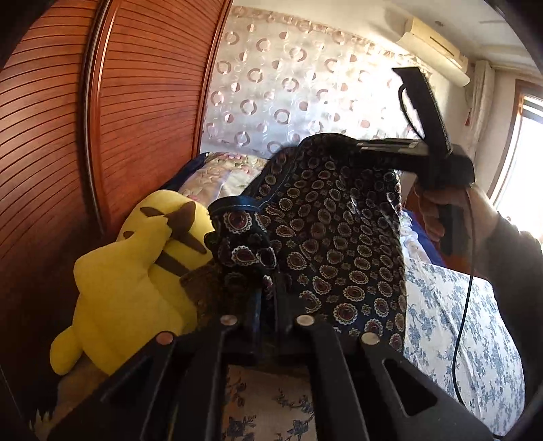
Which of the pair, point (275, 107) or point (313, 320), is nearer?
point (313, 320)

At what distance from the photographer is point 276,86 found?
155.3 centimetres

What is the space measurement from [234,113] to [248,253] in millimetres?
1954

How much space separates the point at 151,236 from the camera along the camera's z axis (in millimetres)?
271

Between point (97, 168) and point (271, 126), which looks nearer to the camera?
point (97, 168)

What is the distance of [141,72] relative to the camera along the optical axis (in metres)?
0.399

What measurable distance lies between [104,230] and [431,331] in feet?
2.557

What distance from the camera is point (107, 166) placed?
42.8 cm

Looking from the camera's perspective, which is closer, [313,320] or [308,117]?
[313,320]

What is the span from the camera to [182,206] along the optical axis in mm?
342

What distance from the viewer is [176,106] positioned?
69.0cm

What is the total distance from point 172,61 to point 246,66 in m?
1.270

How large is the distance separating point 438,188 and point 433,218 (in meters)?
0.054

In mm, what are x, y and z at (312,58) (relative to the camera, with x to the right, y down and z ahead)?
(379, -1460, 1365)

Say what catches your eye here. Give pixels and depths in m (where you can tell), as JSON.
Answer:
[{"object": "yellow plush", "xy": [135, 271], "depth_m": 0.230}, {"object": "bed", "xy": [457, 322]}, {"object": "shorts", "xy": [332, 237]}]

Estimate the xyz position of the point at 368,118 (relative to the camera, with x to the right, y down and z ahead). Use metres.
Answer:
(0.923, -1.001, 1.613)

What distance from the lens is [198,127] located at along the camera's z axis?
3.174 ft

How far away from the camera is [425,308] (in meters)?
0.226
